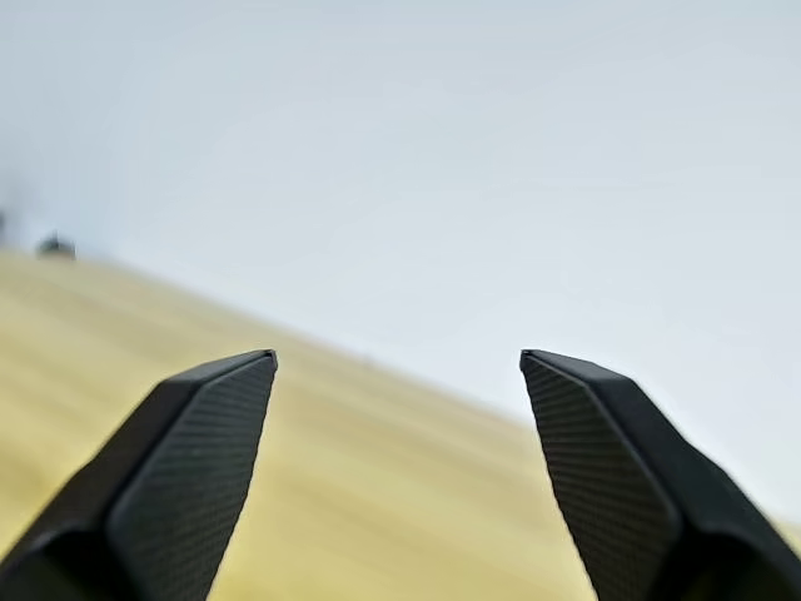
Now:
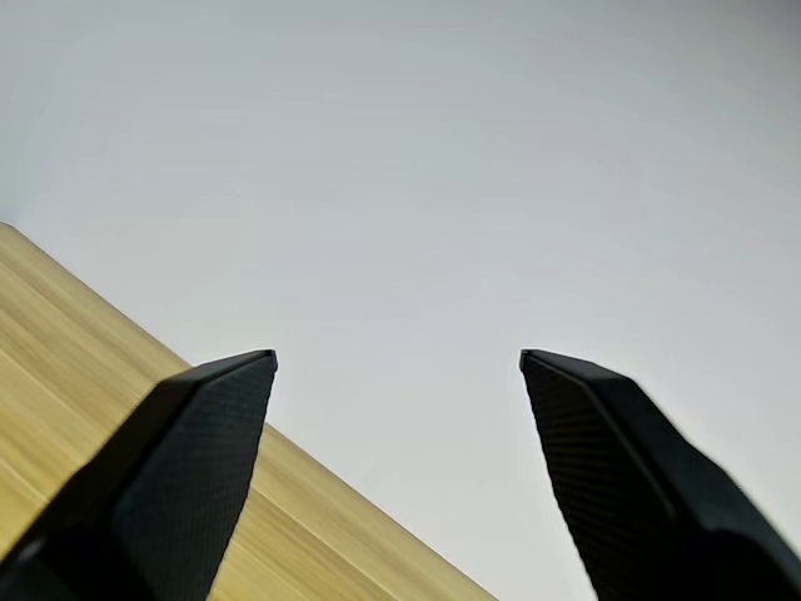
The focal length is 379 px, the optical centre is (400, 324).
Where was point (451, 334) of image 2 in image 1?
[575, 210]
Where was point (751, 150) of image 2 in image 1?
out of view
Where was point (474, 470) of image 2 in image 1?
[647, 357]
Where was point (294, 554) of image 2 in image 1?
[482, 482]
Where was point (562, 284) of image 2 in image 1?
[714, 90]
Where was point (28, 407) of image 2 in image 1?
hidden
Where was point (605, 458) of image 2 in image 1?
on the gripper
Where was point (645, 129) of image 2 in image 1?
out of view
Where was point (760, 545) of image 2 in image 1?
on the gripper
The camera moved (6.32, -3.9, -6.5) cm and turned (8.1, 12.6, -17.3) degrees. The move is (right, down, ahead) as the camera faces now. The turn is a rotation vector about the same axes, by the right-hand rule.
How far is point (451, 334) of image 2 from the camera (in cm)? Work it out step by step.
Same point in image 1: (575, 210)
Lens distortion: small
Corrected for the turn = (575, 210) rotated by (-8.1, -12.6, 17.3) degrees = (495, 311)
Disparity in x = 495 − 451 = 44 px
Pixels from centre = 495 − 400 = 95 px
Depth = (focal length × move right − pixels from centre × move ahead) ÷ disparity = (379 × 6.32 − 95 × (-6.5)) ÷ 44 = (2395.28 − (-617.5)) ÷ 44 = 3012.78 ÷ 44 = 68.5 cm
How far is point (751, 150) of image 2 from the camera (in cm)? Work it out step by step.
Same point in image 1: out of view, so can't triangulate
Depth by eye ≈ 60.2 cm
